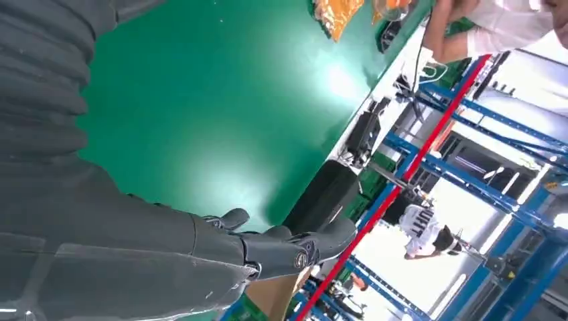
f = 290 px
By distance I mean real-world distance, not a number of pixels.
The estimated distance from the spot at (x=138, y=190) to the spot at (x=174, y=202) is 3.0 inches.
The estimated distance from the spot at (x=110, y=37) to the spot at (x=374, y=200) is 101.5 inches.
The estimated distance from the spot at (x=308, y=217) to the spot at (x=278, y=299) is 11.6 inches.
Comparing the spot at (x=274, y=220) with the spot at (x=374, y=200), the nearer to the camera is the spot at (x=274, y=220).
The distance between the camera and the spot at (x=138, y=190) comes out to 13.7 inches.
The spot at (x=308, y=217) has a depth from the camera of 32.3 inches.
